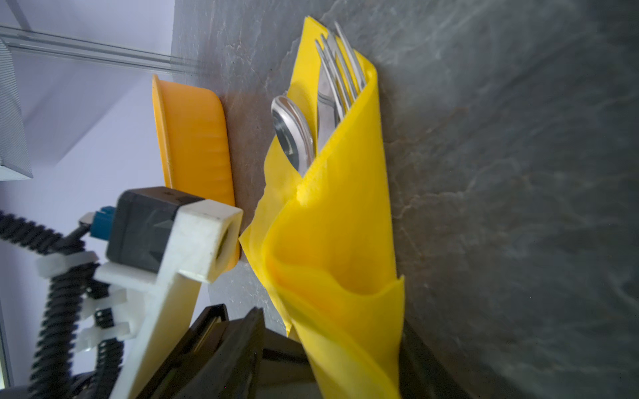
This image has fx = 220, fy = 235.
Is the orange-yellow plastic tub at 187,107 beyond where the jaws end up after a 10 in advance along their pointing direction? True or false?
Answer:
false
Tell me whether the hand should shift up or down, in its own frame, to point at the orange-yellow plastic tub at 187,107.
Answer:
up
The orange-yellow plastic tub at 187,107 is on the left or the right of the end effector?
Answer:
left
